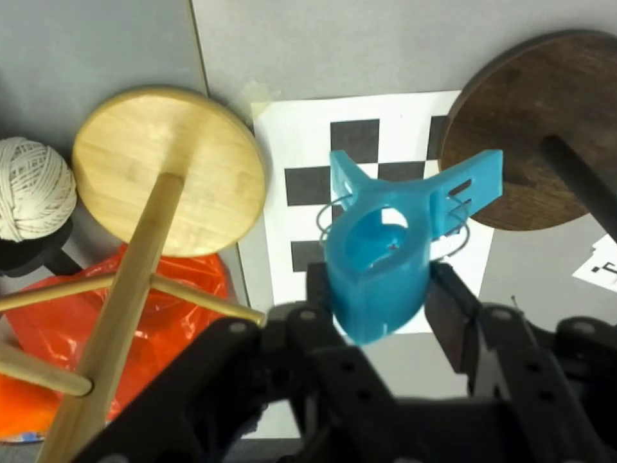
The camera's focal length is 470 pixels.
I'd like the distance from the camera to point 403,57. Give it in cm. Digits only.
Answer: 35.2
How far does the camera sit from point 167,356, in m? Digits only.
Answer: 0.461
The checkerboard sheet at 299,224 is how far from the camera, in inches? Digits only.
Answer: 17.4
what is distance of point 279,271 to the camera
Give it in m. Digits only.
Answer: 0.478
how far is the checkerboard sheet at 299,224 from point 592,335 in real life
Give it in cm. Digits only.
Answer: 33.6
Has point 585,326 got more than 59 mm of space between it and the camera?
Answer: Yes.
